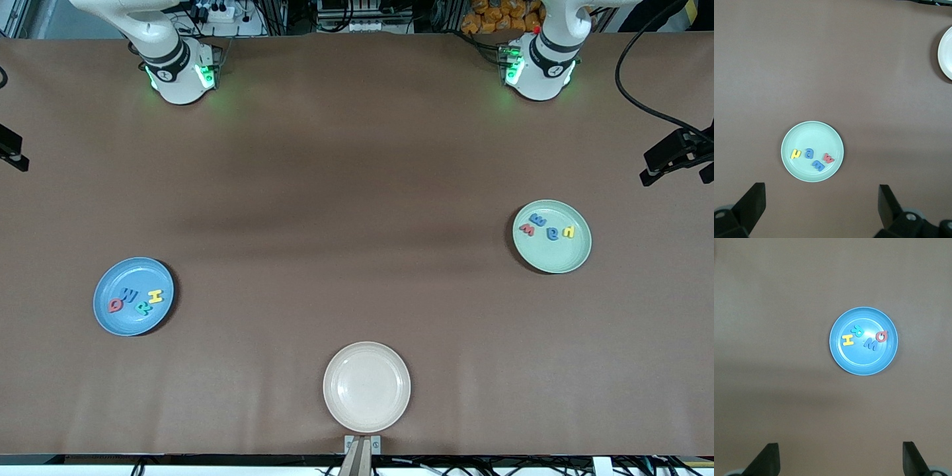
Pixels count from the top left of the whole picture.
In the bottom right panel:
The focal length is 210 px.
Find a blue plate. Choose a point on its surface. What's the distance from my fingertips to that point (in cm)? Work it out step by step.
Where the fingertips would meet: pixel (841, 444), depth ≈ 16.4 cm
Blue plate: pixel (864, 362), depth ≈ 62.9 cm
Ahead = object depth - fingertip depth = 62.9 - 16.4 = 46.5 cm
Right of the fingertips ≈ 3.9 cm
Down from the fingertips ≈ -7.8 cm
Total distance = √(ahead² + right² + down²) = √(46.5² + 3.9² + (-7.8)²) = 47.3 cm
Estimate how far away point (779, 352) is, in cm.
63.3
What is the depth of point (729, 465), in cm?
67.0
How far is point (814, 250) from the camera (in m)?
0.604
